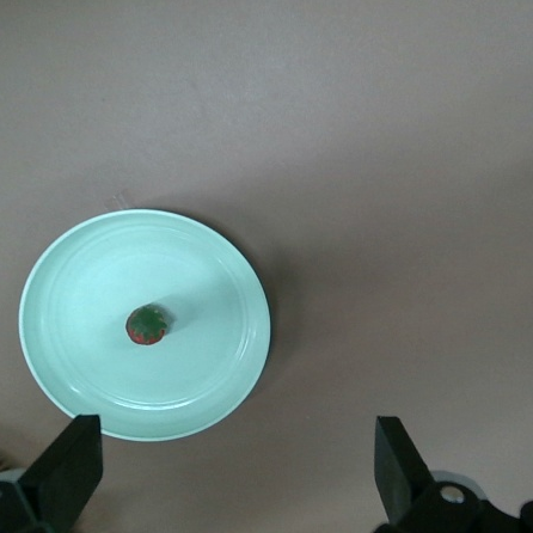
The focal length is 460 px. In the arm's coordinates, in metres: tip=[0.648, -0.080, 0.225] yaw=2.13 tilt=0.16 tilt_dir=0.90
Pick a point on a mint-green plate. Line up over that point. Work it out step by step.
Mint-green plate: pixel (123, 261)
Spot straight below the gripper: (241, 267)
Offset right in the image ≈ -0.096 m
Offset up in the image ≈ 0.005 m
Image right, in the arm's axes = (cos(yaw), sin(yaw)) = (cos(2.13), sin(2.13)) = (-0.531, 0.848)
Image up, in the arm's axes = (-sin(yaw), cos(yaw)) = (-0.848, -0.531)
Move = offset right · image right + offset up · image up = -0.096 · (-0.531, 0.848) + 0.005 · (-0.848, -0.531) = (0.047, -0.084) m
Goal = tip + move = (0.648, -0.080) + (0.047, -0.084) = (0.695, -0.164) m
Distance to move = √(0.047² + (-0.084)²) = 0.096 m
Lined up to begin with (within 0.02 m)? 0.096 ≥ 0.02, so no
